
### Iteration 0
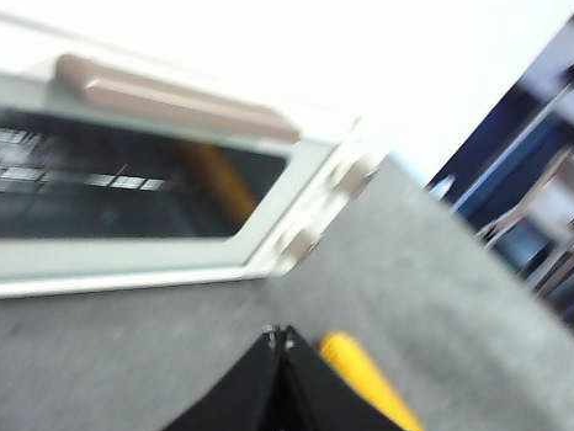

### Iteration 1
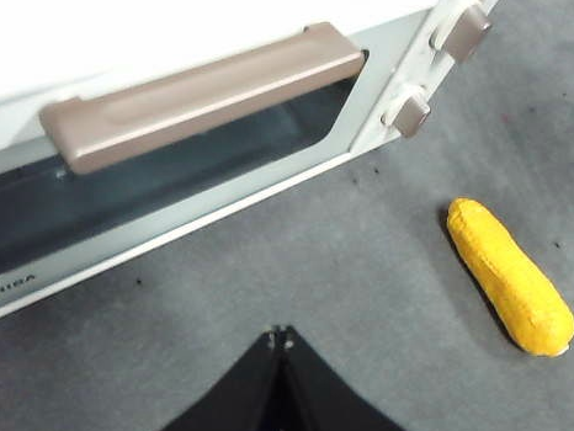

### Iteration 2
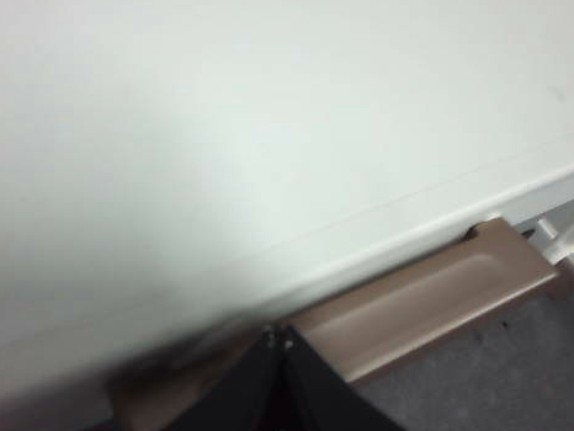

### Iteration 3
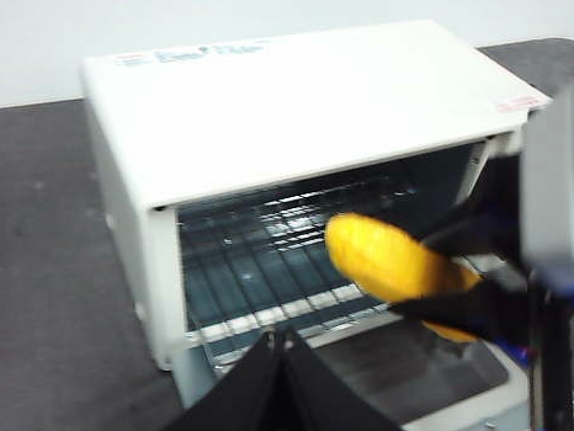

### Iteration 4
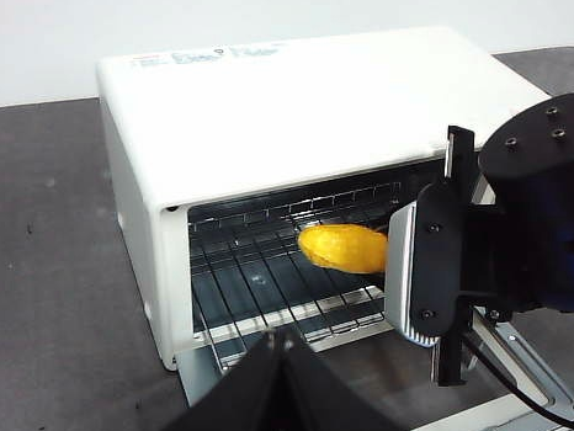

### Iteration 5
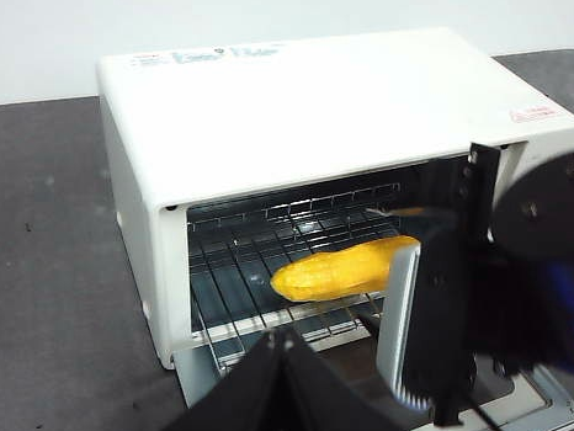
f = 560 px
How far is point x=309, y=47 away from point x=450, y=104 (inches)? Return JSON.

{"answer_in": 5.6}

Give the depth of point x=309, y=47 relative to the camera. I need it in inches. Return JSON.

{"answer_in": 20.5}

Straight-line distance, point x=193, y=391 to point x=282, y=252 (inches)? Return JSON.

{"answer_in": 6.5}

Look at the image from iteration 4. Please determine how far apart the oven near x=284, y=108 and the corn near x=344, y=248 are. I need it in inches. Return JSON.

{"answer_in": 5.8}

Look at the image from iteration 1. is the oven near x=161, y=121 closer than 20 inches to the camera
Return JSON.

{"answer": true}

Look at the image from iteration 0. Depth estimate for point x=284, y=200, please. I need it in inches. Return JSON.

{"answer_in": 16.2}

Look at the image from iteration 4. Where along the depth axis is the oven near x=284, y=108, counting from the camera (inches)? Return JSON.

{"answer_in": 17.0}

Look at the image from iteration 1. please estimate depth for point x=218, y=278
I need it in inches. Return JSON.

{"answer_in": 15.2}

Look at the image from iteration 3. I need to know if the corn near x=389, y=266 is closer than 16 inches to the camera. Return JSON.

{"answer": true}

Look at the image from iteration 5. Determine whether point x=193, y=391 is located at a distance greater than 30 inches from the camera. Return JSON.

{"answer": false}

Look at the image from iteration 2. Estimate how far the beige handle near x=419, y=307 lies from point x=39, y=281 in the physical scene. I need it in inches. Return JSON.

{"answer_in": 4.1}

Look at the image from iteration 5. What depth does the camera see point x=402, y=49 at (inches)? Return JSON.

{"answer_in": 20.9}

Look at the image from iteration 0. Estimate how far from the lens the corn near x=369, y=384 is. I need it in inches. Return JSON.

{"answer_in": 17.5}

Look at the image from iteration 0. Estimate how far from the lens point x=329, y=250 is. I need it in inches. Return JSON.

{"answer_in": 25.5}

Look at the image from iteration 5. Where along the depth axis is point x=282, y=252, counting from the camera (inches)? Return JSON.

{"answer_in": 21.9}

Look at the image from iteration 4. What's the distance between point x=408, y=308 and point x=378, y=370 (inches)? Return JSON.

{"answer_in": 9.7}

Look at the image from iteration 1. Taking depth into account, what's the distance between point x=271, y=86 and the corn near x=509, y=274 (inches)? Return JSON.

{"answer_in": 10.3}

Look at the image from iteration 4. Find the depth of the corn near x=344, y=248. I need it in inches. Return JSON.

{"answer_in": 13.0}

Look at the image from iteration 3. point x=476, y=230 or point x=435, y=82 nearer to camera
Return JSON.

{"answer": "point x=476, y=230"}

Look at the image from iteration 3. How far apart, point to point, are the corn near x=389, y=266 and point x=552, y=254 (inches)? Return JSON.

{"answer_in": 4.4}

